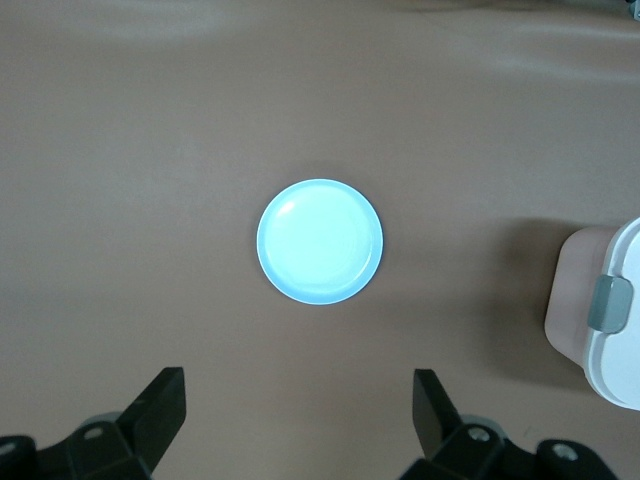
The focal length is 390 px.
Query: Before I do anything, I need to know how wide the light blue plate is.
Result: Approx. 0.188 m
